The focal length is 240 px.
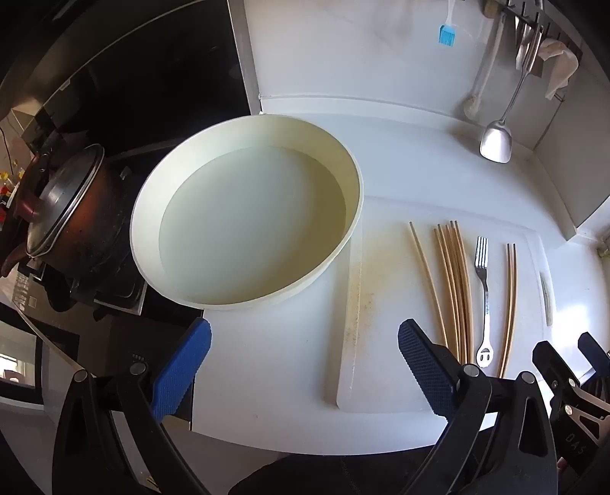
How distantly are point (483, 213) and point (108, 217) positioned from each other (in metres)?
0.567

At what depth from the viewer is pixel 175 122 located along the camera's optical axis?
379mm

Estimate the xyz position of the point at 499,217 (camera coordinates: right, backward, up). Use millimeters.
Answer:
(347, -307, 66)

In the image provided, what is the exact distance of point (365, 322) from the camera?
0.243 m

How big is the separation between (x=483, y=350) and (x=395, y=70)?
0.498 m

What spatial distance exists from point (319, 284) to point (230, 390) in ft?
0.537

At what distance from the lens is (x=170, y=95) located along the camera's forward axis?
318mm

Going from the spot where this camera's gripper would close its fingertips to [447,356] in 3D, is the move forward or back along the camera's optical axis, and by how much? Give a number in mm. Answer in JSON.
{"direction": "back", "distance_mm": 60}

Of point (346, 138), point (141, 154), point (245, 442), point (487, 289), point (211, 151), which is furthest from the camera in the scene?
point (141, 154)

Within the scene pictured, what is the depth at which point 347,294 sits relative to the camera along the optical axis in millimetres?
259

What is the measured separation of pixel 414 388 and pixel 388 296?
112mm

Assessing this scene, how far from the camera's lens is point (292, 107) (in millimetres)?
429

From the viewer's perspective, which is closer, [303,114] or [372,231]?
[372,231]

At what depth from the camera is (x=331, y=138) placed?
11.00 inches

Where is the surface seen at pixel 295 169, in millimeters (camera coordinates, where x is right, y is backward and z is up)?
(-14, -326, 125)

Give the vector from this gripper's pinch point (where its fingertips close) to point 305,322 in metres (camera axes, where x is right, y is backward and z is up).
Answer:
(0.001, -0.124, -0.041)

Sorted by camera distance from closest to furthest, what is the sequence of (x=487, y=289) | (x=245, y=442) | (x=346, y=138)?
1. (x=245, y=442)
2. (x=487, y=289)
3. (x=346, y=138)

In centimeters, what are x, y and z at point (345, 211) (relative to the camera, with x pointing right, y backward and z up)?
(5.2, -28.9, 5.4)

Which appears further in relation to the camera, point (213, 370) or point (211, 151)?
point (211, 151)

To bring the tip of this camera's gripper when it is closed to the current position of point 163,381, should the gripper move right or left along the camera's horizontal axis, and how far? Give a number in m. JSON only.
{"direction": "left", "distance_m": 0.049}

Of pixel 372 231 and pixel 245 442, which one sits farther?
pixel 372 231

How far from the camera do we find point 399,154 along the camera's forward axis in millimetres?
368

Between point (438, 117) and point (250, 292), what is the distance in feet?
1.698

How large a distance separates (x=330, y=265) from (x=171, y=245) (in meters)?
0.213

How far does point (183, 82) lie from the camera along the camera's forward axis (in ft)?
0.973

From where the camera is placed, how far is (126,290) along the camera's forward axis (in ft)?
0.909

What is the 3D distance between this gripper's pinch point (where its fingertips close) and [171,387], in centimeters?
8.2
